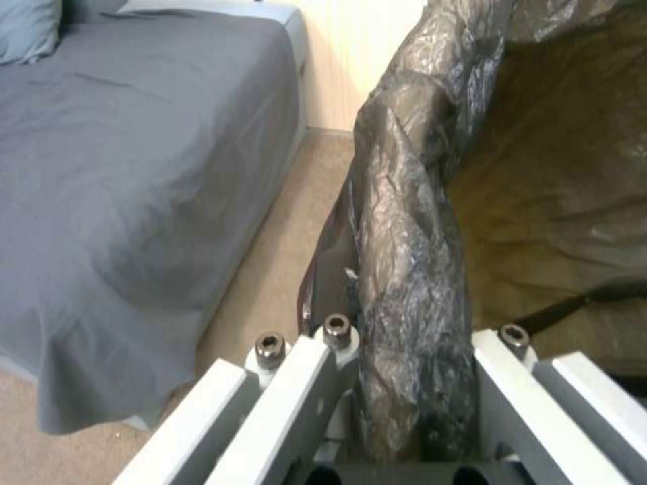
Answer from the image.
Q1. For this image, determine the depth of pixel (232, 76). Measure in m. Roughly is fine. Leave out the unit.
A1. 0.61

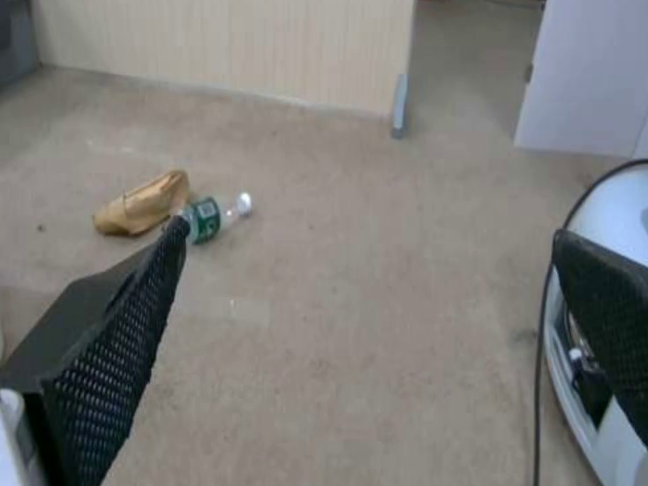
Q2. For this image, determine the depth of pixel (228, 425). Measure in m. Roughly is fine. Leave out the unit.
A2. 0.59

